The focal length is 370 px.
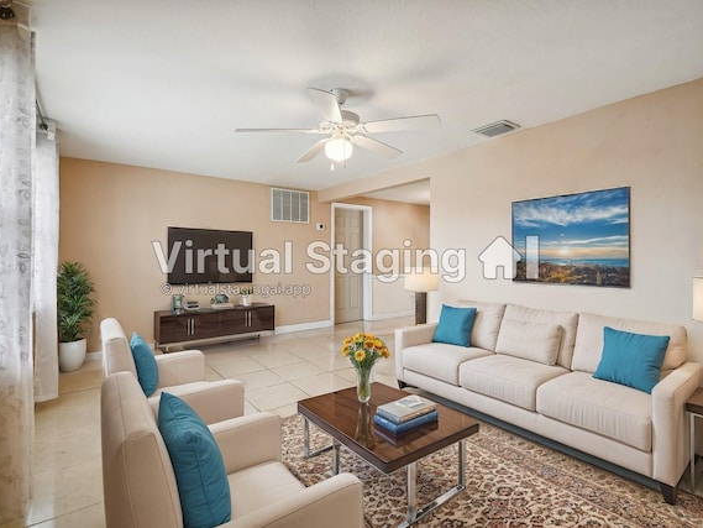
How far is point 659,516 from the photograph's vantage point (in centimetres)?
197

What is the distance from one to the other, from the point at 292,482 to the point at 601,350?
2.53 meters

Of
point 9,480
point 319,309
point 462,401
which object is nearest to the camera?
point 9,480

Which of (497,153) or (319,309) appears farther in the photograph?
(319,309)

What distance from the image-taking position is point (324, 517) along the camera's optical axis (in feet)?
4.05

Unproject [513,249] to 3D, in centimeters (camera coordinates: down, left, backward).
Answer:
(-15, -167, -378)

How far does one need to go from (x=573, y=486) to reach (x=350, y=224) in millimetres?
5992

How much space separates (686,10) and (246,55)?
8.01ft

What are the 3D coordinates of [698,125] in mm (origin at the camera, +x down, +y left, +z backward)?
(-991, -2484, -2642)

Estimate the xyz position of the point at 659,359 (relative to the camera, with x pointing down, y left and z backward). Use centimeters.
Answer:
(63, -203, -243)

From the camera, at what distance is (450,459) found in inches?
97.3

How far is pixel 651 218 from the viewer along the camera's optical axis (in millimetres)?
2873

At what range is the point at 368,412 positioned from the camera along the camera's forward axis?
2255 mm

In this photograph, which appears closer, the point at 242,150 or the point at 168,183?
the point at 242,150

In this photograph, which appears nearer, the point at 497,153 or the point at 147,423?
the point at 147,423

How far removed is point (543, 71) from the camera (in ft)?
8.27

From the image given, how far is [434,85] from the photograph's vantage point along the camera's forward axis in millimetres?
2736

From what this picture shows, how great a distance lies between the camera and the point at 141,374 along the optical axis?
7.93ft

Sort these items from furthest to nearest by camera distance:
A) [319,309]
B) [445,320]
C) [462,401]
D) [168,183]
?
1. [319,309]
2. [168,183]
3. [445,320]
4. [462,401]

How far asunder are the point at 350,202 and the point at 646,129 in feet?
16.7

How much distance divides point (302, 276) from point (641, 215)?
5.06 metres

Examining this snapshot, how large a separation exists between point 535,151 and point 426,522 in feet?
10.8

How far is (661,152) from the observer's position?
2.82m
